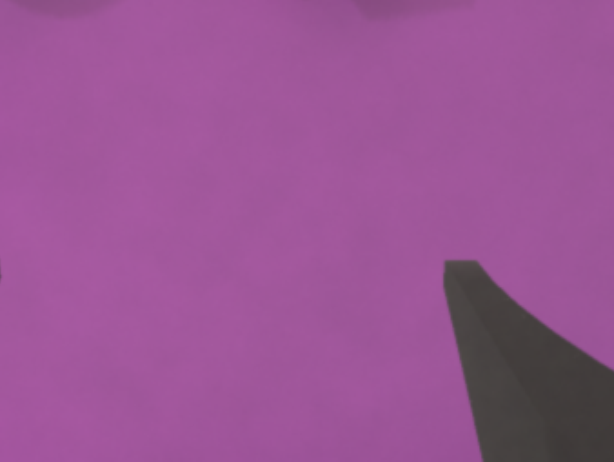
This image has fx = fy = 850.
- measured depth of pixel column 338, row 206: 16.2 inches
- pixel column 304, row 437 depth estimate: 18.2 inches
- pixel column 326, row 391/pixel column 297, row 73 farther from lens: pixel column 326, row 391
- pixel column 193, row 19 distance to camera: 14.9 inches
- depth at pixel column 522, row 10: 14.6 inches
